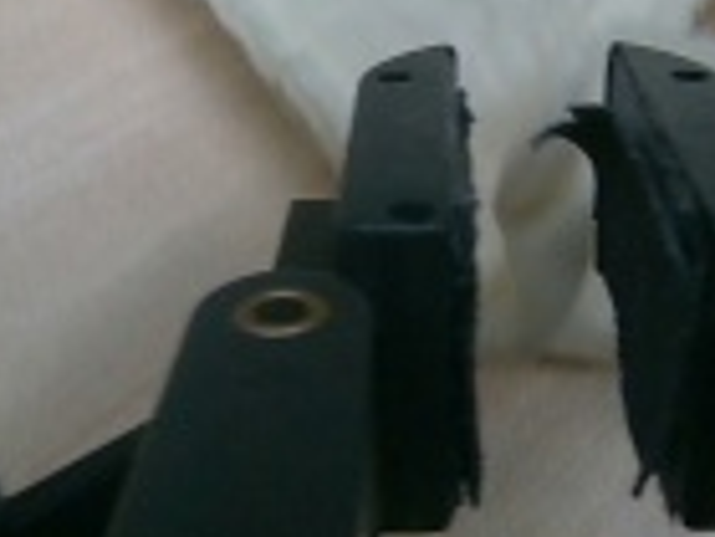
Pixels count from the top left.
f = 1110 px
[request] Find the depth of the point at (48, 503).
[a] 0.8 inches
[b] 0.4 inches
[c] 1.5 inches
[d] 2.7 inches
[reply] [d]
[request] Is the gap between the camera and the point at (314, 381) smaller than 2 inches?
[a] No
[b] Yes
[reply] [a]
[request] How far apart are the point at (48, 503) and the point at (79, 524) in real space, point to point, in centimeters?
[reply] 0.2 centimeters.
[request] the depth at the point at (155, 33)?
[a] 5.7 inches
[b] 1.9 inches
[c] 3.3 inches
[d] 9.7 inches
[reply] [a]
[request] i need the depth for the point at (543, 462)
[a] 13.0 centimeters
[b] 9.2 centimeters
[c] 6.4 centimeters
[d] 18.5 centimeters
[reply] [a]
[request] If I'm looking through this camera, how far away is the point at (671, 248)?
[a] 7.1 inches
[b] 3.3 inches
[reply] [b]
